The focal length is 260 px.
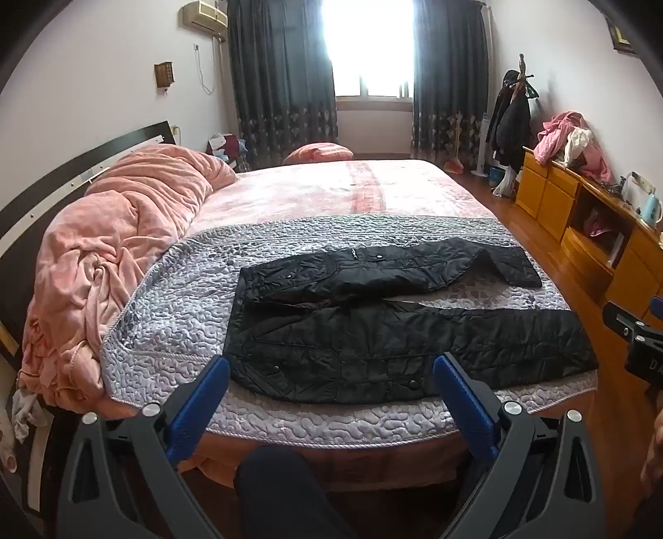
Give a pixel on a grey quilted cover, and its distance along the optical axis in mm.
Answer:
(174, 311), 614 mm

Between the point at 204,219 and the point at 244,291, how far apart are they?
724mm

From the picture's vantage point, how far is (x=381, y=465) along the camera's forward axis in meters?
0.385

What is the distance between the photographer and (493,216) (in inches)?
37.36

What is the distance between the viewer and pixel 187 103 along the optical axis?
1710 millimetres

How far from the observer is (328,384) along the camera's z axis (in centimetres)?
42.6

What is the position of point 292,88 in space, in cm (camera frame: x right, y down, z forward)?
(-47.2, -241.4, 248.3)

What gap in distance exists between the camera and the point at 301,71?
2335mm

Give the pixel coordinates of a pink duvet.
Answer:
[107,248]

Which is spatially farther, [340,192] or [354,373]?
[340,192]

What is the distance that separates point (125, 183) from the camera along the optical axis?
74.9cm

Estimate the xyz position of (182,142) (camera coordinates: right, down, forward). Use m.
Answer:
(-1.340, -1.264, 1.769)

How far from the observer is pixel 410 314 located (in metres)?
0.526

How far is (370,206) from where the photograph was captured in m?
1.047

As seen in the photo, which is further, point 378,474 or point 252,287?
point 252,287

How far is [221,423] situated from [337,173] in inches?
56.12

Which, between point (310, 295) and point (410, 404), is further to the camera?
point (310, 295)

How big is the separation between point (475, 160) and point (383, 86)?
5.610 feet

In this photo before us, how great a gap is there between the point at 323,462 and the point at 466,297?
512 mm
